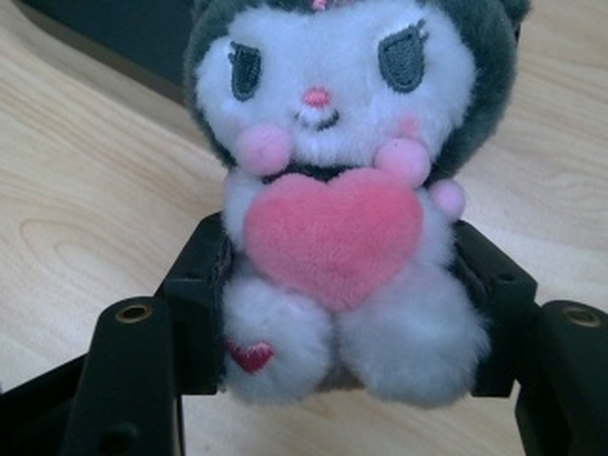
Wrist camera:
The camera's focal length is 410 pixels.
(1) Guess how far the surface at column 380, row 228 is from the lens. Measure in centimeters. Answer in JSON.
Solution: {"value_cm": 7.0}
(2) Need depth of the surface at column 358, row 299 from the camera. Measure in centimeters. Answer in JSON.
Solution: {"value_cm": 7.2}
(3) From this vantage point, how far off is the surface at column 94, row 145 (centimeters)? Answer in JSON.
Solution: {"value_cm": 21.1}
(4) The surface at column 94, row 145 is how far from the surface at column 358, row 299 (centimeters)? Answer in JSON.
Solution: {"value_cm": 19.0}
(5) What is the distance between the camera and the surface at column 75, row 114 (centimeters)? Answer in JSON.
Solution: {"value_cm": 21.4}
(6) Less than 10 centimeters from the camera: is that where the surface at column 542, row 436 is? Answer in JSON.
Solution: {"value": true}
